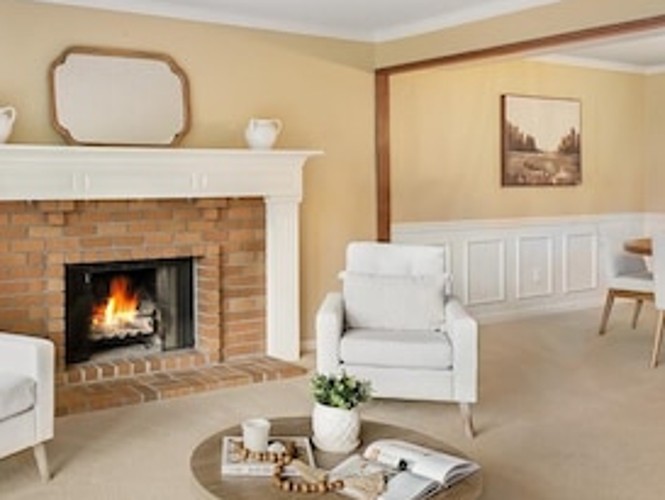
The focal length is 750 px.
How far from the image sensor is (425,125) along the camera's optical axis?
243 inches

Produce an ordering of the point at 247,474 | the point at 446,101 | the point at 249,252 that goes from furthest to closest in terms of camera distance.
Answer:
the point at 446,101 > the point at 249,252 > the point at 247,474

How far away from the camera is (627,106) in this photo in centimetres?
779

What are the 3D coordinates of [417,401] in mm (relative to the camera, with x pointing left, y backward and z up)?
(-421, -4136, -794)

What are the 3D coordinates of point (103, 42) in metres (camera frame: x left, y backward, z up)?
(1.36, -4.26, 1.23)

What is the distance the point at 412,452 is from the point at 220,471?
56 cm

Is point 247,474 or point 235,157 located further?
point 235,157

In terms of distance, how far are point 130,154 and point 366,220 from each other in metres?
2.05

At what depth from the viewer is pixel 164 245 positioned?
4557mm

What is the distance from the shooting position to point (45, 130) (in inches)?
160

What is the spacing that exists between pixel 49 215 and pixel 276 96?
71.1 inches

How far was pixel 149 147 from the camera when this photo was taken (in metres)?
4.32

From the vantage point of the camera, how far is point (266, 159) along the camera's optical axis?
478cm

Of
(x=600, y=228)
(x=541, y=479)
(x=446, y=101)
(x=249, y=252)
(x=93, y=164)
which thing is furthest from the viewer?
(x=600, y=228)

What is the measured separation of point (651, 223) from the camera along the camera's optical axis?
8007 millimetres

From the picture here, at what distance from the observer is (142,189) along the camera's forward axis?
4251 mm

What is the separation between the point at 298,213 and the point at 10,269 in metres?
1.97

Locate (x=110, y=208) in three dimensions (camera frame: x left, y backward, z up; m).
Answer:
(1.32, -4.30, 0.25)

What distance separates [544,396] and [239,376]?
1.69m

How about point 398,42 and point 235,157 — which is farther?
point 398,42

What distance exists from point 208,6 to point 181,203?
4.06 ft

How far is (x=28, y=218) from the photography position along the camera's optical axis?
3.97 meters

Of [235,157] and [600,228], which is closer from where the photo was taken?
[235,157]
